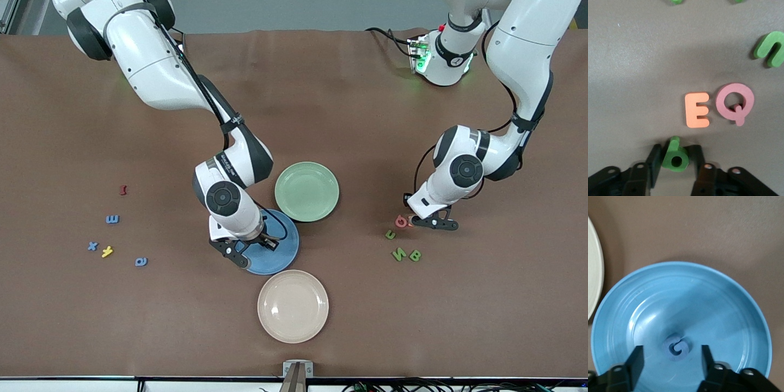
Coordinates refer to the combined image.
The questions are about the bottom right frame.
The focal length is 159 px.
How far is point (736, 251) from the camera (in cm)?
17.4
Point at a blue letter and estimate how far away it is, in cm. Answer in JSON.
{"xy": [677, 347], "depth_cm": 18.3}
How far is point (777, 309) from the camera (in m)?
0.180
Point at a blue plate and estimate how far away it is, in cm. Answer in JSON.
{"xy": [730, 302], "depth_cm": 17.2}
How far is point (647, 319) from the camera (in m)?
0.195
